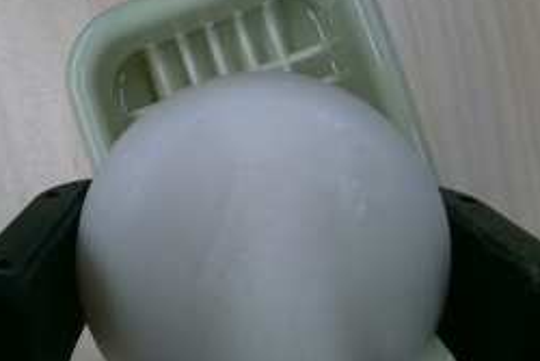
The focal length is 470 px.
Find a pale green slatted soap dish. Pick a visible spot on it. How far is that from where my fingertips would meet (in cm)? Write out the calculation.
Where the fingertips would meet: pixel (241, 202), depth ≈ 11.2 cm
Pale green slatted soap dish: pixel (279, 11), depth ≈ 13.8 cm
Forward = object depth − fingertip depth = 13.8 − 11.2 = 2.6 cm
Right of the fingertips ≈ 1.3 cm
Down from the fingertips ≈ -5.4 cm
Total distance = √(forward² + right² + down²) = √(2.6² + 1.3² + (-5.4)²) = 6.1 cm
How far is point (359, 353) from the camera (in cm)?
7.1
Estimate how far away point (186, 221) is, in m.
0.070
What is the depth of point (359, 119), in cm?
7.3
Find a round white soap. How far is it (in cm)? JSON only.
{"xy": [264, 238], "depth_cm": 6.9}
